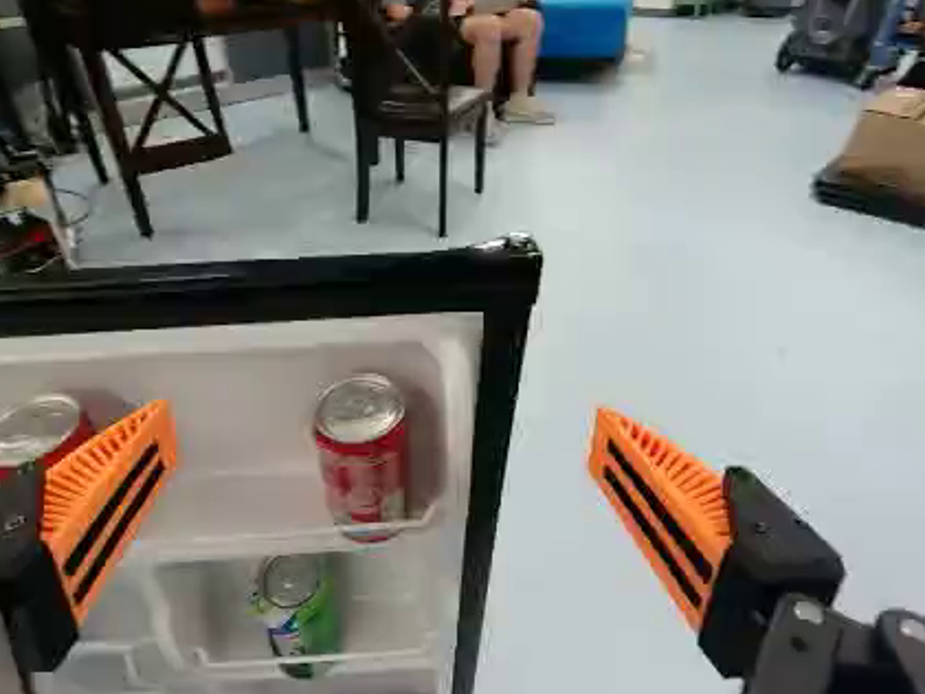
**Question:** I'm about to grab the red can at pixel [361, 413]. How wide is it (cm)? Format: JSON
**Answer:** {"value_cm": 5.0}

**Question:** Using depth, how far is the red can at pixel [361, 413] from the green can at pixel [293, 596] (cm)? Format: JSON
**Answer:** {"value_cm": 19.7}

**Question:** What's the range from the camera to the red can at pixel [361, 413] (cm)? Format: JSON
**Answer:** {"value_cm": 30.2}

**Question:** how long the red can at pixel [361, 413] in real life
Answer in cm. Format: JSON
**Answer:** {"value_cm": 10.7}

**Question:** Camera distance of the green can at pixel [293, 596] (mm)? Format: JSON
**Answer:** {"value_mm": 399}

